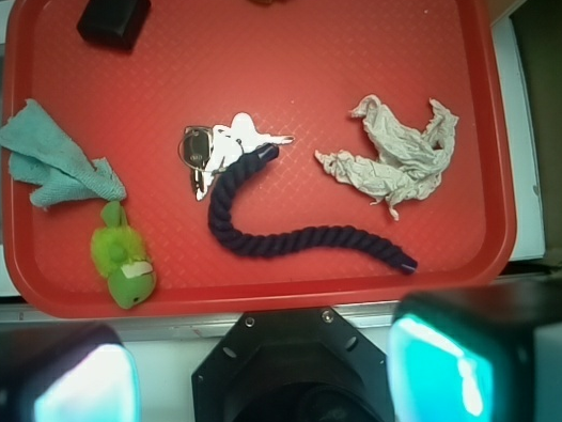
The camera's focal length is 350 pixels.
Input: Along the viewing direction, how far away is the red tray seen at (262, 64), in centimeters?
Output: Roughly 28.4 cm.
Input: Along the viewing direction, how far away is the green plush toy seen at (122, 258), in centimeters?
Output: Roughly 24.6 cm.
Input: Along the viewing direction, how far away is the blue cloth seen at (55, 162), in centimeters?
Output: Roughly 24.8 cm.
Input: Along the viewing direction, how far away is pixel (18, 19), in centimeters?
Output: Roughly 26.3 cm.
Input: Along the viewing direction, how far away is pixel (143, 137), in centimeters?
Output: Roughly 27.4 cm.
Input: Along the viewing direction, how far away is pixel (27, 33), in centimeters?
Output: Roughly 26.9 cm.
